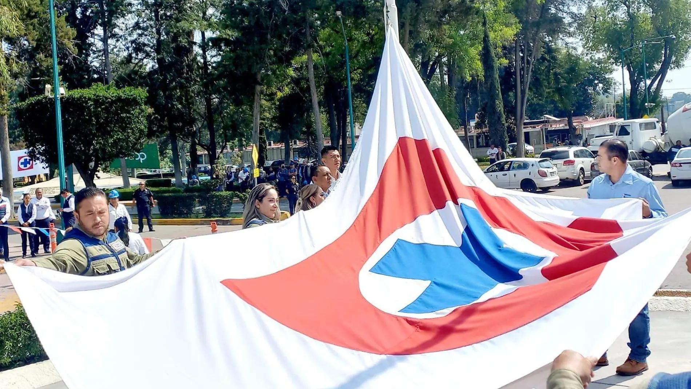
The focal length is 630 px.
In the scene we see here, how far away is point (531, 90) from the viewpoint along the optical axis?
5425 cm

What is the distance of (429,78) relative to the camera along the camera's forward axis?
4106cm

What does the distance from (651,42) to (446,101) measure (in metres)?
23.1

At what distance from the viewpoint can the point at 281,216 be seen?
6.62m

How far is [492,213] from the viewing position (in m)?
5.82

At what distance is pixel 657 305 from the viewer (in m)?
7.26

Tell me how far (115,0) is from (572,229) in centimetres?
3637

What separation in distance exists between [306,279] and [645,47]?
57.7 m

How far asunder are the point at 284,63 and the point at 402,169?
1114 inches

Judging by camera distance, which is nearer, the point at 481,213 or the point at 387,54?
the point at 481,213

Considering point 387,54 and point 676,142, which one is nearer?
point 387,54

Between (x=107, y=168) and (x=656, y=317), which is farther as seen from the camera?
(x=107, y=168)

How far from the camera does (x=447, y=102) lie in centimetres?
4000

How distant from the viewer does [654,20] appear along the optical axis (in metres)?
52.5

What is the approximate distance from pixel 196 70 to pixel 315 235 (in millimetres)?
36232

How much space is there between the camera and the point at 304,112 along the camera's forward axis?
154 ft

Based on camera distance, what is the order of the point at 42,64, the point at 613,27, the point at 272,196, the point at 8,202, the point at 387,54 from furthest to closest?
the point at 613,27 → the point at 42,64 → the point at 8,202 → the point at 387,54 → the point at 272,196

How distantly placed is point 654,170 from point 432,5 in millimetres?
14614

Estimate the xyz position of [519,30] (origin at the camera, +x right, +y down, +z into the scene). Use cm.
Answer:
(1144, -1072, 4159)

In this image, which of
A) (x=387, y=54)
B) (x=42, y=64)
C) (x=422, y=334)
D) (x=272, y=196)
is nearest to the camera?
(x=422, y=334)

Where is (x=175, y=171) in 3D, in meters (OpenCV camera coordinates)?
(-11.89, -1.61, 44.25)

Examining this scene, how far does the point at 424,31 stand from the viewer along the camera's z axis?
99.9 feet

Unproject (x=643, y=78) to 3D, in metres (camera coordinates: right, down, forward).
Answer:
(27.13, -10.59, 57.78)
